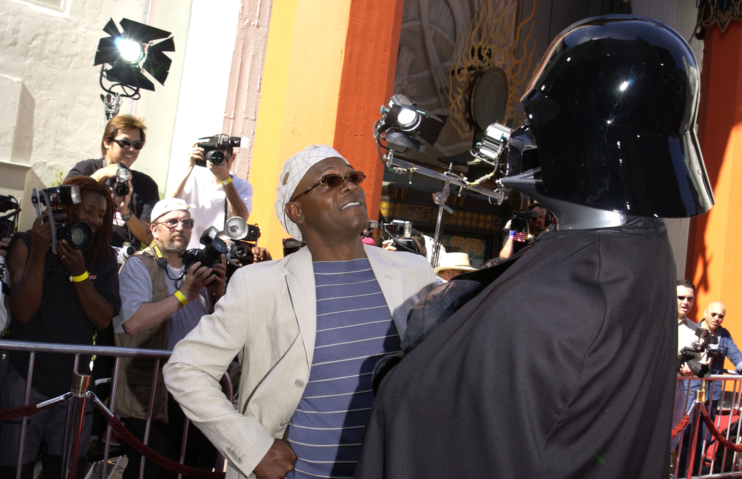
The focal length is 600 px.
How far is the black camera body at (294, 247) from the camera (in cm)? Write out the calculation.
Edge pixels: (282, 244), (305, 244)
True size ≈ 16.0 cm
Size in the image = 305 - 282 = 23 px
Depth = focal length * true size / size in the image = 600 * 16.0 / 23 = 417.4 cm
